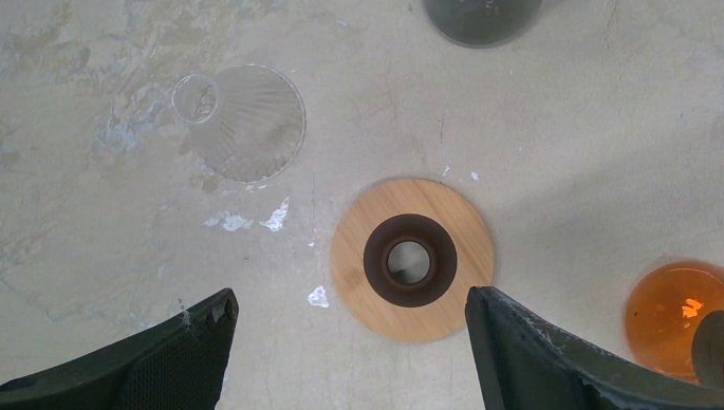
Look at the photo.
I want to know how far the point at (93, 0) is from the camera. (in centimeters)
39 cm.
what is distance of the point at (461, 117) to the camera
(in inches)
13 in.
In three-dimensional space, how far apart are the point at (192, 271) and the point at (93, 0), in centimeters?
24 cm.
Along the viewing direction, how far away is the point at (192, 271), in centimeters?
37 cm.
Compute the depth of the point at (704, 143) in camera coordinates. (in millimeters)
310 mm.
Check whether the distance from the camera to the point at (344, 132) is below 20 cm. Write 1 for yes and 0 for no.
0
